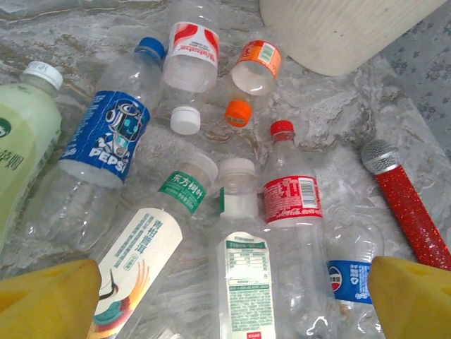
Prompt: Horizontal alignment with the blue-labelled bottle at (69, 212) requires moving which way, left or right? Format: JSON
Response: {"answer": "left"}

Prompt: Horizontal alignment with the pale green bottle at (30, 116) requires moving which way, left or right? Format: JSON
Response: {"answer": "left"}

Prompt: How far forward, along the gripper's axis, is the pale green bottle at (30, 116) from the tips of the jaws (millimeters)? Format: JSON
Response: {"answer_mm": 148}

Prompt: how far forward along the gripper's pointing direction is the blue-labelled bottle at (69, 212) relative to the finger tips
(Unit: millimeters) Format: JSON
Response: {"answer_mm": 109}

